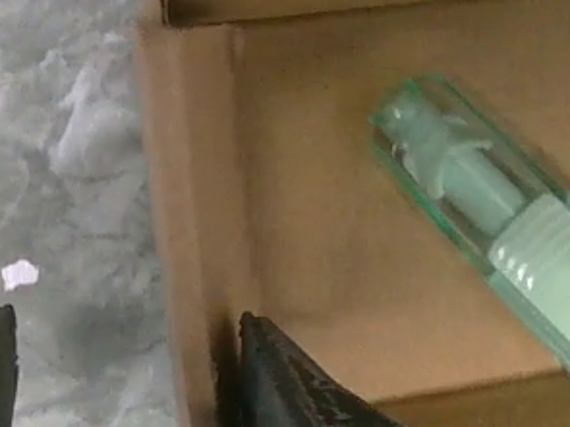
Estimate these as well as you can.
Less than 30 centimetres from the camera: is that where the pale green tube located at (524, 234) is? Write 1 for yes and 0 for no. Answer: 1
